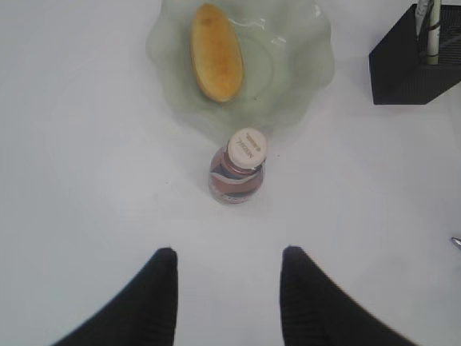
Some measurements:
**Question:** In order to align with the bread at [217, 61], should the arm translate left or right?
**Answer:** Left.

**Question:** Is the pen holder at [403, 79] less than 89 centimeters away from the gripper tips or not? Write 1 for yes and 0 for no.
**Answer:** 1

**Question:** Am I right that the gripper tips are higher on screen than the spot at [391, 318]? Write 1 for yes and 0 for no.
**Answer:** 1.

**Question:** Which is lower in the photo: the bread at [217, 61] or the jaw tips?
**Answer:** The jaw tips.

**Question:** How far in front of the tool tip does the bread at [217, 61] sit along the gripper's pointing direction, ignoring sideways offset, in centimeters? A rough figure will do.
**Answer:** 35 centimeters.

